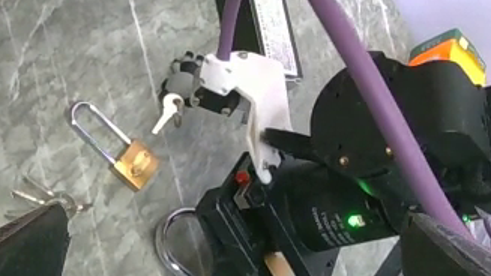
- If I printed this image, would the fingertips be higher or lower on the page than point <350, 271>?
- higher
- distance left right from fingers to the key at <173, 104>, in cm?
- left 6.2 cm
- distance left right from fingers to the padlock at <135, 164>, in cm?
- left 8.2 cm
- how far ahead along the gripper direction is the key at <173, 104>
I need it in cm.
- ~24.2 cm
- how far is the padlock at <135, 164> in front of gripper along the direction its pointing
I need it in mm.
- ~178 mm
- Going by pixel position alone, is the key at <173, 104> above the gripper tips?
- yes
